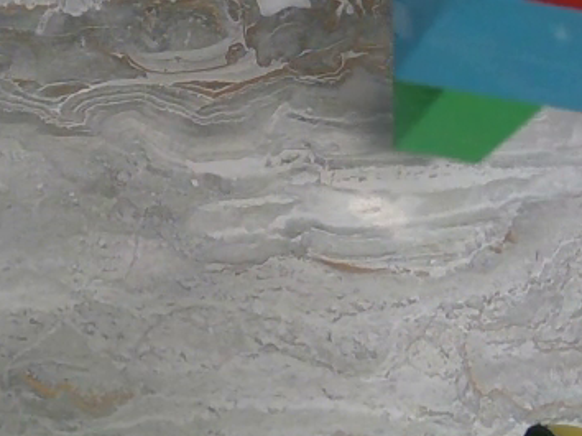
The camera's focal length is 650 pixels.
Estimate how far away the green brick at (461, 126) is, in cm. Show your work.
Physical span ≈ 3.7 cm
Opposite edges: (394, 115), (509, 135)
Span in pixels = sqrt((509 - 394)^2 + (135 - 115)^2) = 117 px
Depth = focal length * physical span / span in pixels = 650 * 3.7 / 117 = 20.6 cm
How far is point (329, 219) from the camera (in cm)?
22.4
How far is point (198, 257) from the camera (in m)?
0.21
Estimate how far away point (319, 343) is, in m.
0.21
